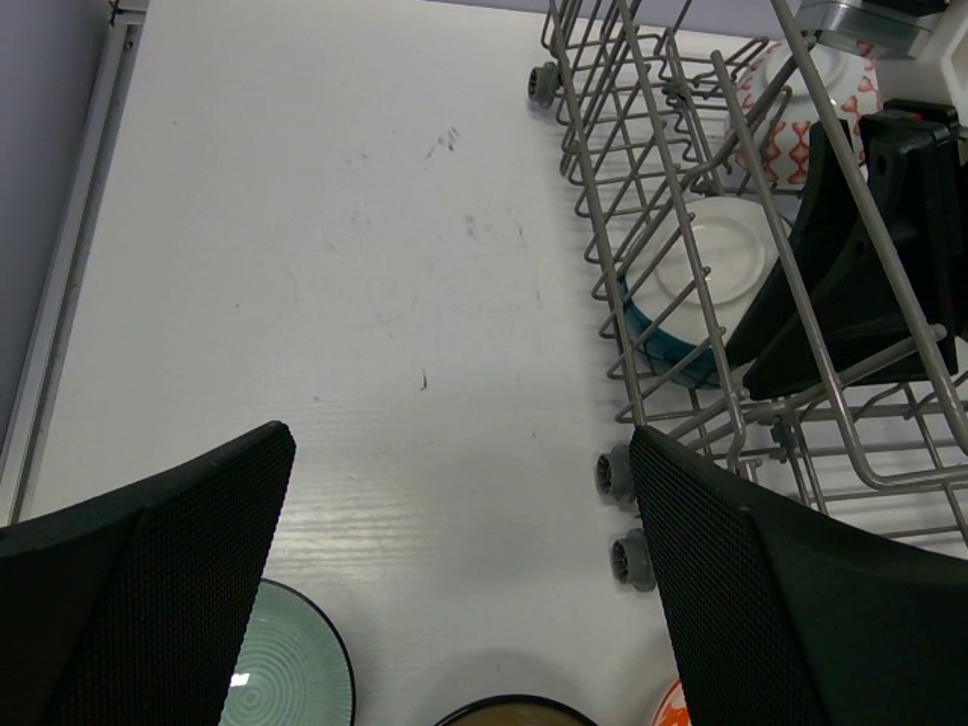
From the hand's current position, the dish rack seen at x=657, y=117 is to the right.
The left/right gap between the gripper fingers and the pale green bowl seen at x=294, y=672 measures 89 mm to the left.
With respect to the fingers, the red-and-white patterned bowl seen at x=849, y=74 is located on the right.
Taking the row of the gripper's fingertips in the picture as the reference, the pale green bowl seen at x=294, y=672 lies below it.
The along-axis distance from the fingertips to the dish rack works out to 222 mm.
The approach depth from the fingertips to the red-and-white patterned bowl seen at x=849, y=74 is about 351 mm.
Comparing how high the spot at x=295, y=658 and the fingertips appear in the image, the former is lower.
